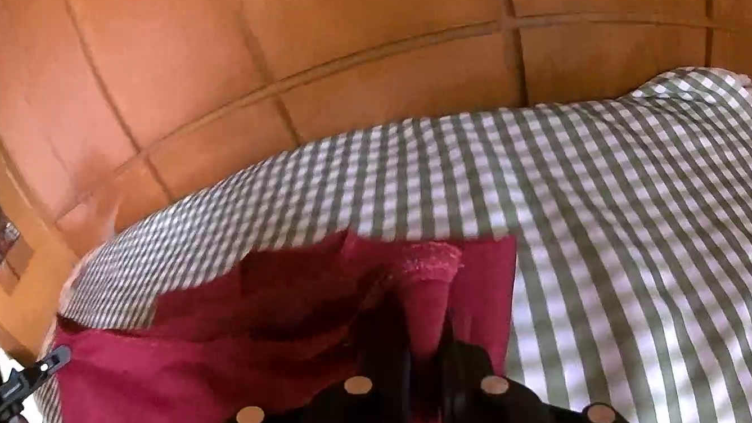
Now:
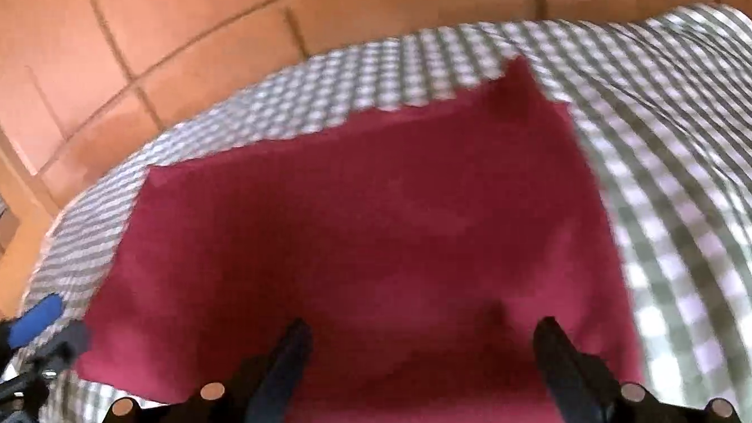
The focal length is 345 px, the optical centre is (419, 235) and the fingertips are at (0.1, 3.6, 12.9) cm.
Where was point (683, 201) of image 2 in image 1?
[609, 348]
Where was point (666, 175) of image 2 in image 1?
[599, 317]
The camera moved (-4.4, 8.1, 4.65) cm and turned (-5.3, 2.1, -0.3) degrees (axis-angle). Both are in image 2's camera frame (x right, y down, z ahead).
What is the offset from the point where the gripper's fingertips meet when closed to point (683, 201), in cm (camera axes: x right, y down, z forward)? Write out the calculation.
Same point in image 1: (609, 348)
Lens distortion: too large to triangulate
Depth ≈ 17.5 cm
Right of the camera ≈ 17.1 cm
Down from the camera ≈ -2.2 cm
From the fingertips = (right, down, depth) - fingertips = (17.1, -2.2, 17.5) - (0.1, 3.6, 12.9) = (17.0, -5.8, 4.6) cm
Between the fingers? no
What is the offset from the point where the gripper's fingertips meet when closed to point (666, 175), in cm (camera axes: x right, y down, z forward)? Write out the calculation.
Same point in image 1: (599, 317)
Lens distortion: too large to triangulate
Depth ≈ 19.3 cm
Right of the camera ≈ 17.2 cm
Down from the camera ≈ -4.1 cm
From the fingertips = (right, down, depth) - fingertips = (17.2, -4.1, 19.3) - (0.1, 3.6, 12.9) = (17.1, -7.7, 6.4) cm
Between the fingers? no
